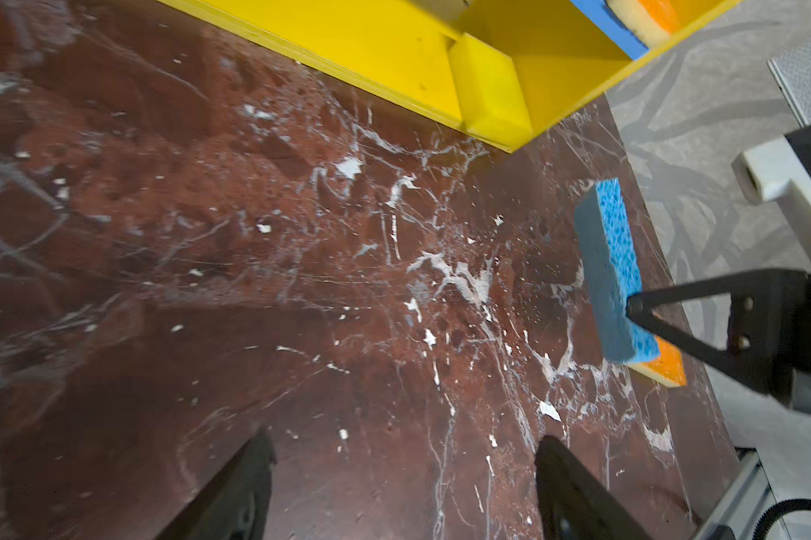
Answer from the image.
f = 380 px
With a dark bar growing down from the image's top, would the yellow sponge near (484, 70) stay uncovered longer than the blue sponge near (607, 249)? no
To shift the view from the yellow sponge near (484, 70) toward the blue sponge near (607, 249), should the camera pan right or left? right
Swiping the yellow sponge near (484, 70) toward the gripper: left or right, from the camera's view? left
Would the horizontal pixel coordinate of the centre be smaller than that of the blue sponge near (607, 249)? yes
